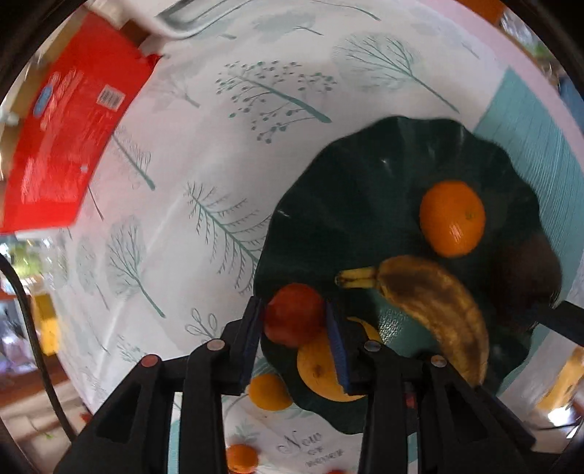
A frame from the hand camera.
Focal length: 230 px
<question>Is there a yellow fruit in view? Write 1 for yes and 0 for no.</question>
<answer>1</answer>
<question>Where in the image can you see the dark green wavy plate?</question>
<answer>column 350, row 175</answer>
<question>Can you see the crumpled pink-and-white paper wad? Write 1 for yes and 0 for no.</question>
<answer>0</answer>
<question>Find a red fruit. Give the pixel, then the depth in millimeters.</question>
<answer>column 295, row 314, 111 millimeters</answer>
